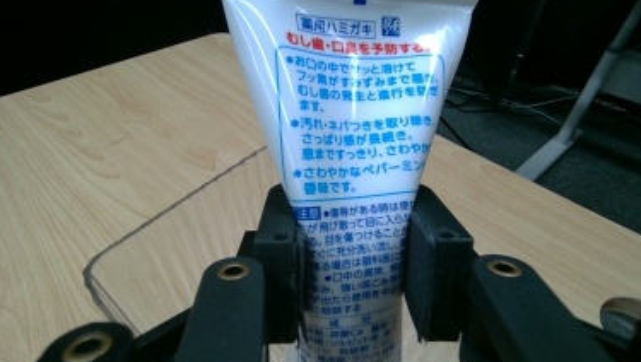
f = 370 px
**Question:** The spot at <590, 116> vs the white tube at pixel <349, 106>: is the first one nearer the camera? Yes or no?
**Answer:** No.

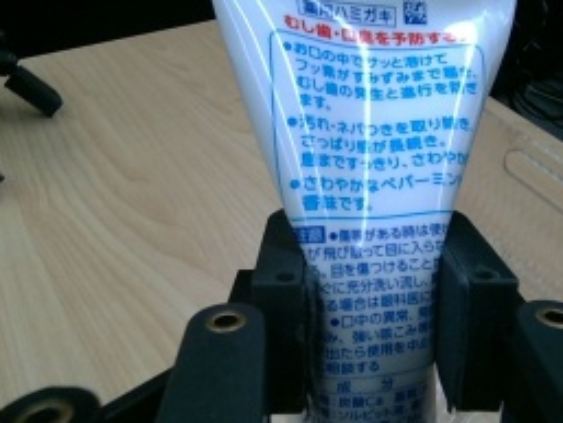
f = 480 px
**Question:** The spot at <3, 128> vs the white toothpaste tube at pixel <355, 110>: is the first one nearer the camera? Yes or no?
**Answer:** No.

